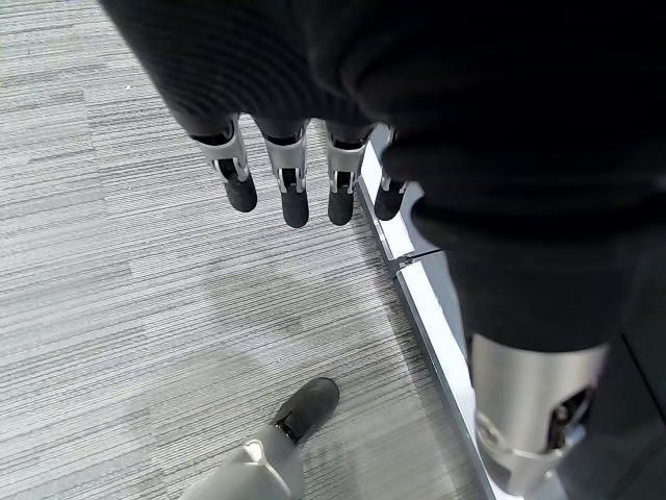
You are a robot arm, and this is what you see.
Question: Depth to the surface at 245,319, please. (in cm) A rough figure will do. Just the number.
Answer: 55

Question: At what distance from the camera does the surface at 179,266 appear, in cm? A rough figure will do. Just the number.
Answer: 55

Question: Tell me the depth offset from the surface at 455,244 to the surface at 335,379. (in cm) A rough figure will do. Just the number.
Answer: 48

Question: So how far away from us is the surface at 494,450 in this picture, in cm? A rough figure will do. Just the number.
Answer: 9

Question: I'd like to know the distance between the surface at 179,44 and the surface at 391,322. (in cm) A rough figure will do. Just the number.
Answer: 55

